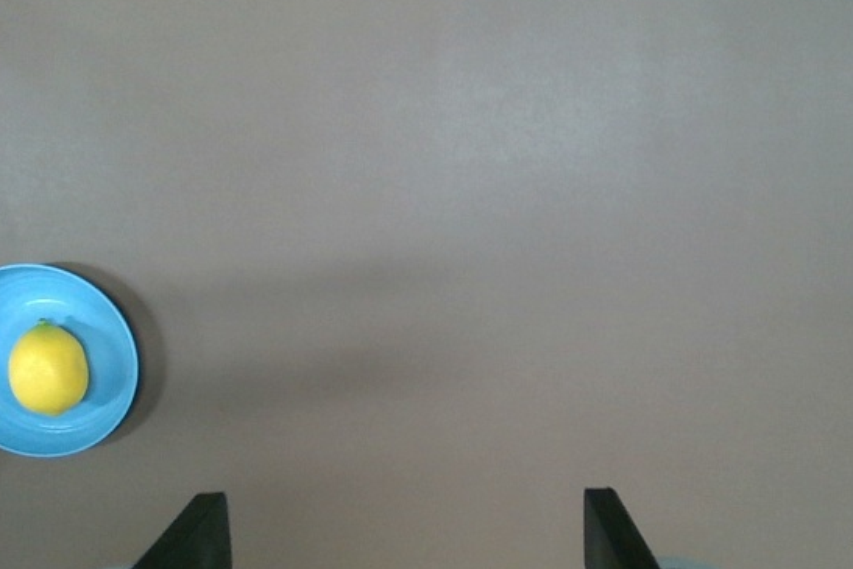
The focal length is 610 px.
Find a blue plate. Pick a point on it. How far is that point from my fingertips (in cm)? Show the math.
Where the fingertips would meet: at (408, 498), depth ≈ 16.4 cm
Blue plate: at (5, 300), depth ≈ 59.1 cm
Forward = object depth − fingertip depth = 59.1 − 16.4 = 42.7 cm
Right of the fingertips ≈ -42.7 cm
Down from the fingertips ≈ -3.8 cm
Straight-line distance = √(forward² + right² + down²) = √(42.7² + (-42.7)² + (-3.8)²) = 60.5 cm
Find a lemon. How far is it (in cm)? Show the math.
Location: (47, 362)
Edge pixels: (19, 341), (78, 401)
Span in the image = √((78 − 19)² + (401 − 341)²) = 84 px
Physical span ≈ 7.6 cm
Distance = focal length × physical span / span in the image = 610 × 7.6 / 84 = 55.2 cm
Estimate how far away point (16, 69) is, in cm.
57.2
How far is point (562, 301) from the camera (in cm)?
61.6
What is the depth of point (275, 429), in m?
0.629
